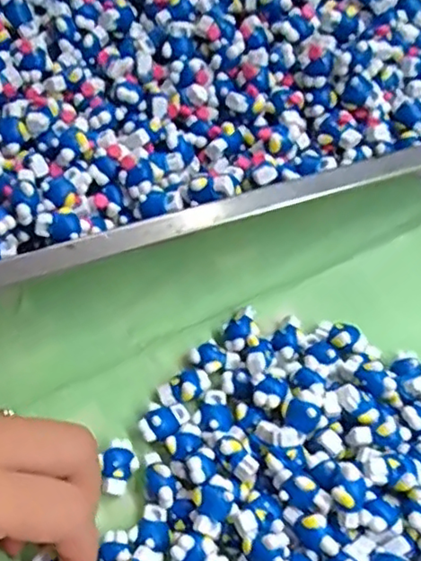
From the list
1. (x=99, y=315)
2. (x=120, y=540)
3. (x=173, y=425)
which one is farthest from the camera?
(x=99, y=315)

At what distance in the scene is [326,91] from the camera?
30.7 centimetres

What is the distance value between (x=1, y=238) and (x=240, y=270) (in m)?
0.111

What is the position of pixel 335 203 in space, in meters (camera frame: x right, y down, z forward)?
(0.061, -0.037, 0.316)

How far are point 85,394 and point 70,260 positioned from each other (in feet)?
0.200

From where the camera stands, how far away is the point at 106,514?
232 mm

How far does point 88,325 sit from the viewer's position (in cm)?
27.0

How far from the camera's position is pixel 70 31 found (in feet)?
1.001

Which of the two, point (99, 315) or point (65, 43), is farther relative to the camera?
point (65, 43)

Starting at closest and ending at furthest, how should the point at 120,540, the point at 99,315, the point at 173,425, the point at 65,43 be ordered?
the point at 120,540 → the point at 173,425 → the point at 99,315 → the point at 65,43

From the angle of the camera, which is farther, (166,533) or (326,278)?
(326,278)

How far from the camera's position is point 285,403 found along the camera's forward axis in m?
0.244

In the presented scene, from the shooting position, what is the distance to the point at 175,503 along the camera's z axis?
0.229 m

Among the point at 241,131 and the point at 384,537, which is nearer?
the point at 384,537

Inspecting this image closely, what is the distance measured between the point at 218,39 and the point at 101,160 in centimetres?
8.7

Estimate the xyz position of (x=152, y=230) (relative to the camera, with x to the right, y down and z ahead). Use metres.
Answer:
(-0.024, -0.020, 0.248)

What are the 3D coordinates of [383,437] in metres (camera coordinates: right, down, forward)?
(0.066, 0.061, 0.236)

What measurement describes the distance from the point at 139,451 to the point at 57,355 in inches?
2.25

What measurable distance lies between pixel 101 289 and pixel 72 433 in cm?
8.9

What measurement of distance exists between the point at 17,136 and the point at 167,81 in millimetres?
80

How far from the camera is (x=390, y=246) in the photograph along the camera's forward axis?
310mm

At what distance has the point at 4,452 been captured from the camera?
181mm

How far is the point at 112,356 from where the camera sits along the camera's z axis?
0.872 ft
